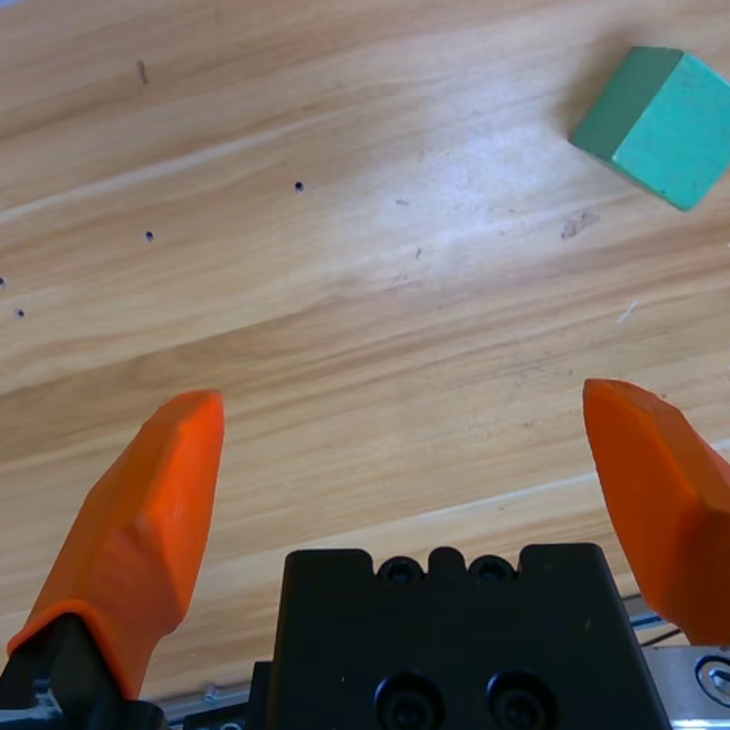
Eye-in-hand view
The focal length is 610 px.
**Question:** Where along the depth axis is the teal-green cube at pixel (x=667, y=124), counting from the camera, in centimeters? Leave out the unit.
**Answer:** 20.7

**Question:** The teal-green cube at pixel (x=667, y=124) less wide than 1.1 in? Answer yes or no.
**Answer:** No.

